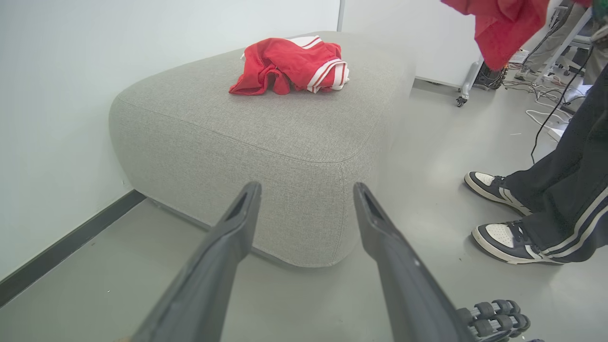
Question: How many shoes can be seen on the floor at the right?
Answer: There are two shoes.

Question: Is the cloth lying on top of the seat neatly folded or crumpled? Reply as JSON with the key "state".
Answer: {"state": "crumpled"}

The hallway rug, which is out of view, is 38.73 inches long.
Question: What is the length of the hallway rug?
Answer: 38.73 inches

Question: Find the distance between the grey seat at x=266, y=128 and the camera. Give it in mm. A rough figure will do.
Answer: I'd say 363 millimetres.

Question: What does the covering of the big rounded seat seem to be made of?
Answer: Grey woven fabric

